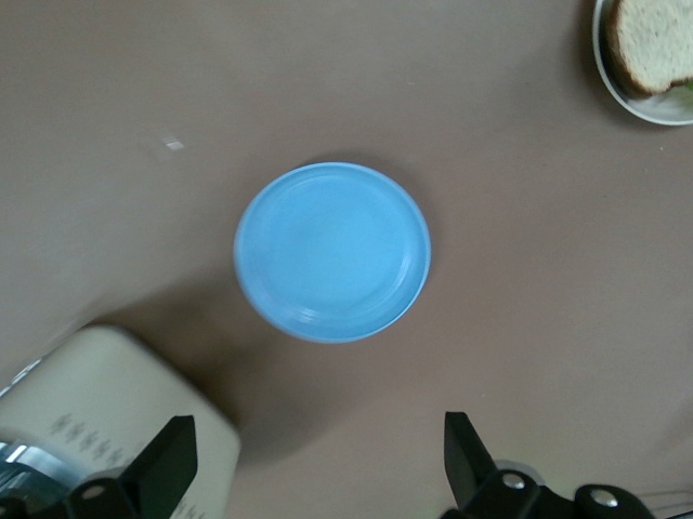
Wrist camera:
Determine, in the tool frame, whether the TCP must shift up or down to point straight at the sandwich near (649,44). up
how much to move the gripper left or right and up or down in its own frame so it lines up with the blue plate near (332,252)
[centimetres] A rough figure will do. 1 centimetre to the left; 5 centimetres up
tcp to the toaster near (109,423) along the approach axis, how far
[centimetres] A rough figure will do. 21 centimetres
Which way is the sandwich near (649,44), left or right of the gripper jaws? right
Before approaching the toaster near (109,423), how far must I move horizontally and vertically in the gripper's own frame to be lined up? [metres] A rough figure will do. 0.21 metres to the left and 0.10 metres down
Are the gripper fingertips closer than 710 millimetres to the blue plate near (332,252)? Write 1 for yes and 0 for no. 1
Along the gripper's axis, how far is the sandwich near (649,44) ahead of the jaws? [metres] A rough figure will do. 0.23 metres
